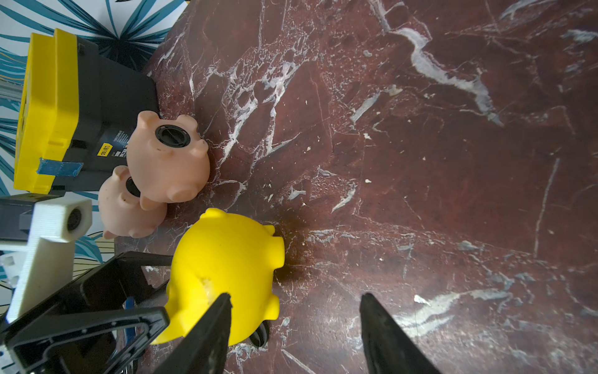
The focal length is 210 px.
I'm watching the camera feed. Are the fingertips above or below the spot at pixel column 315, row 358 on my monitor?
Above

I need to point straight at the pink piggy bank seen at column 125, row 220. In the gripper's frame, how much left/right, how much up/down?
Left by 28.6cm and down by 12.2cm

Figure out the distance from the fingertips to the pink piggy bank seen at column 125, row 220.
38.5cm

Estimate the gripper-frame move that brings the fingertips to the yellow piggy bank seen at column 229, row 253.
Left by 5.6cm, down by 4.1cm and forward by 7.2cm

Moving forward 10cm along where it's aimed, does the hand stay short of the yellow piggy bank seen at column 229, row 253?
No

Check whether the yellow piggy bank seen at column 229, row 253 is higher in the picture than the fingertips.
Yes

